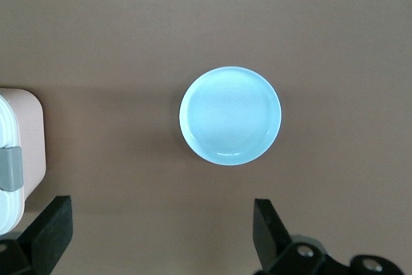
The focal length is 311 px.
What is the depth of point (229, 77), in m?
0.567
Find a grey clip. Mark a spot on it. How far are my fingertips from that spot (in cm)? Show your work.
Where the fingertips would meet: at (165, 205), depth ≈ 16.4 cm
Grey clip: at (8, 168), depth ≈ 43.9 cm
Forward = object depth - fingertip depth = 43.9 - 16.4 = 27.5 cm
Right of the fingertips ≈ -24.2 cm
Down from the fingertips ≈ 4.9 cm
Distance = sqrt(forward^2 + right^2 + down^2) = sqrt(27.5^2 + (-24.2)^2 + 4.9^2) = 37.0 cm
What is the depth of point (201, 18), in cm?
55.4
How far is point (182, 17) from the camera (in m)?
0.555
